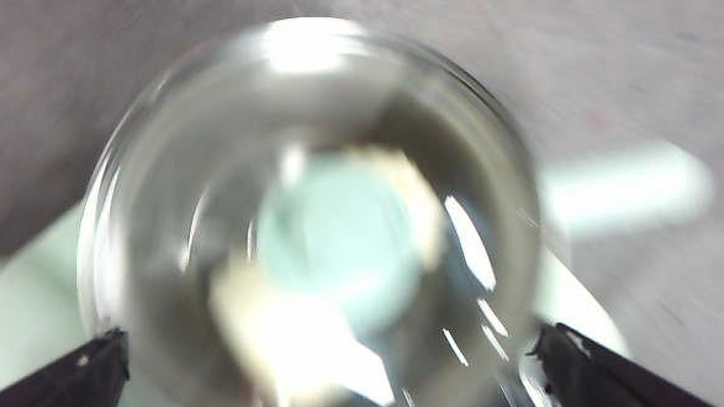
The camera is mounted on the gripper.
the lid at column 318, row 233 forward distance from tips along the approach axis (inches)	1.7
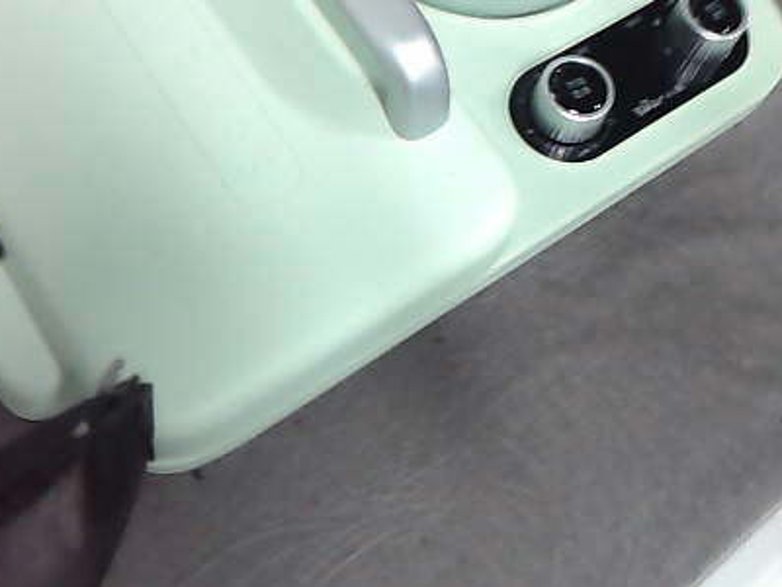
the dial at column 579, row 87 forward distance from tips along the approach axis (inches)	10.2
